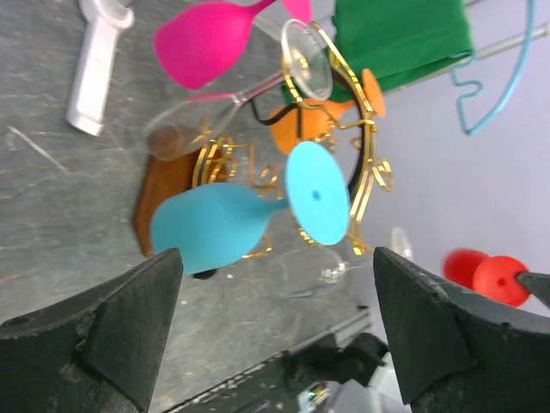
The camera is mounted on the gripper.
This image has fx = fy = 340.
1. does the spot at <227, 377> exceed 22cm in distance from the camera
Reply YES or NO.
YES
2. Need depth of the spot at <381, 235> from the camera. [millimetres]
907
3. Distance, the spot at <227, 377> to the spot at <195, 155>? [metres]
0.336
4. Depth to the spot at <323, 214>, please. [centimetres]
23.7
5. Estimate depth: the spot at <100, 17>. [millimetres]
412
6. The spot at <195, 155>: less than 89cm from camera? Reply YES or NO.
YES
